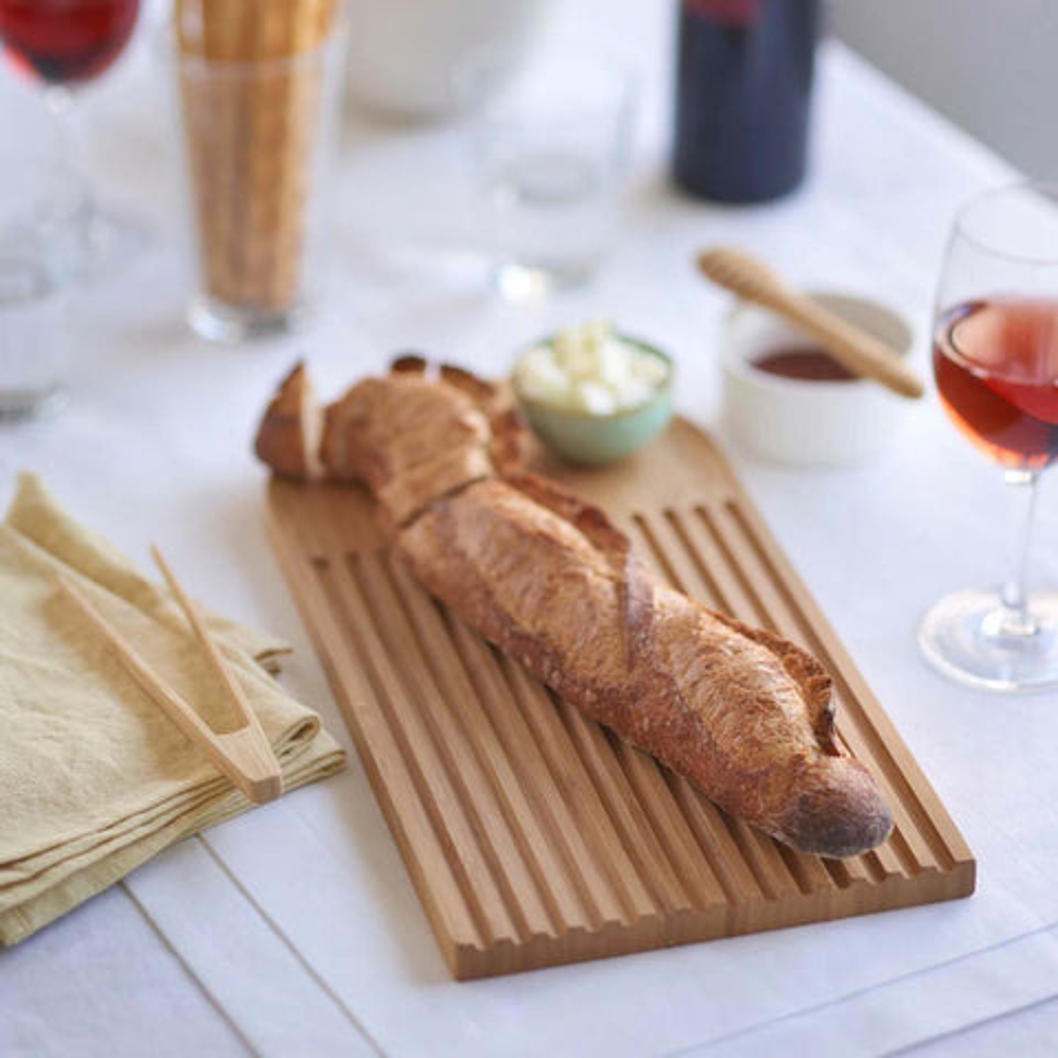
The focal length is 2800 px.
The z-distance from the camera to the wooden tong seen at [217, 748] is 1.1 metres.
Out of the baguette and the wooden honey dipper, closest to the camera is the baguette.
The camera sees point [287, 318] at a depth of 1.5 metres.
